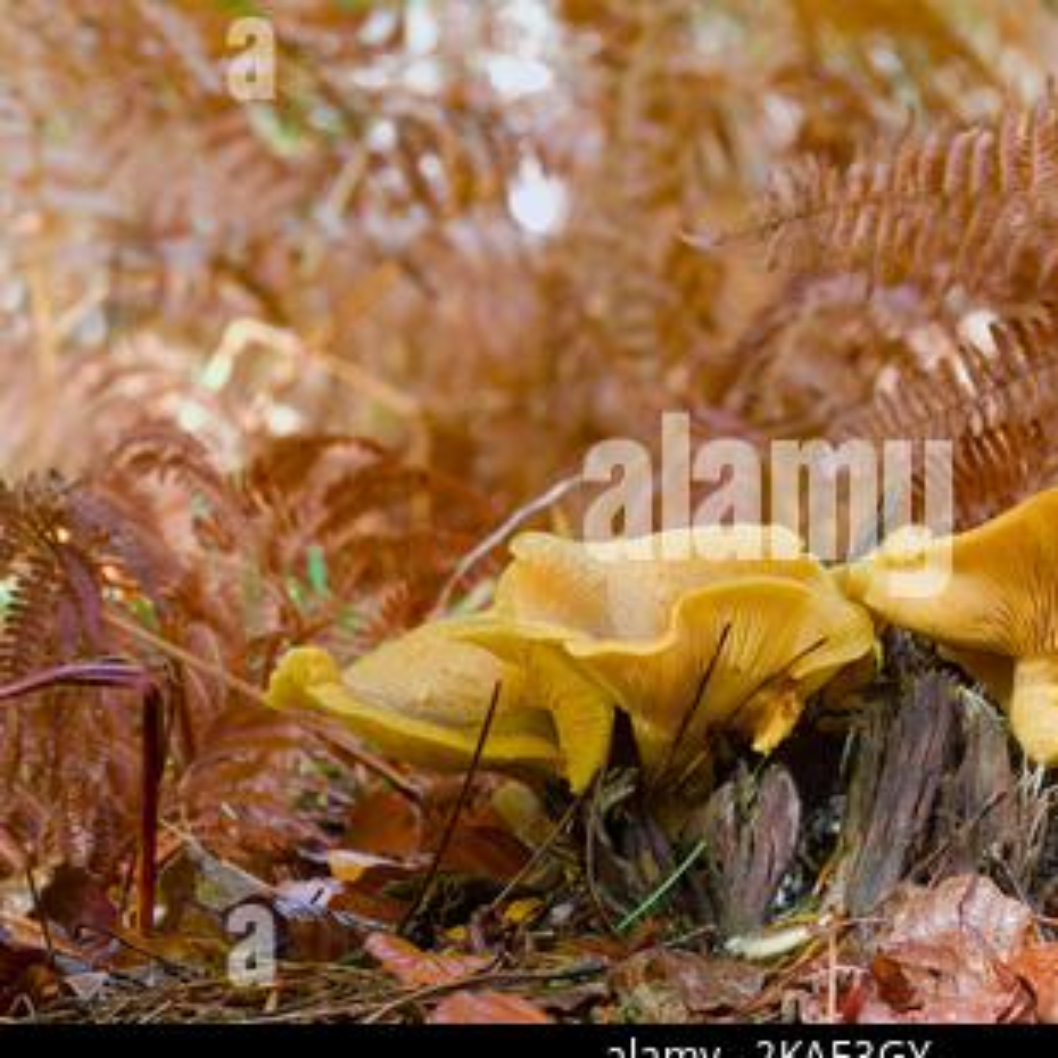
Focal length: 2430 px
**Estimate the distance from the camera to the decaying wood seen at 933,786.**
44.3cm.

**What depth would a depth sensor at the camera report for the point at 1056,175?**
57.6cm.

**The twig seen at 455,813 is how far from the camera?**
44.0cm.

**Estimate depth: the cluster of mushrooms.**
42.7cm.

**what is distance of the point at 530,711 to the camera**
45.5cm.

